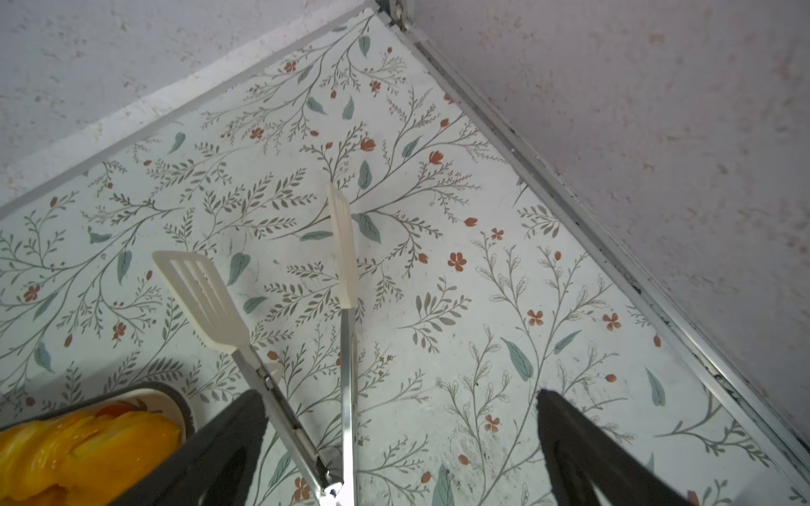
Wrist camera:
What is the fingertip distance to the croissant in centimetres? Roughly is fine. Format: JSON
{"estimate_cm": 26}

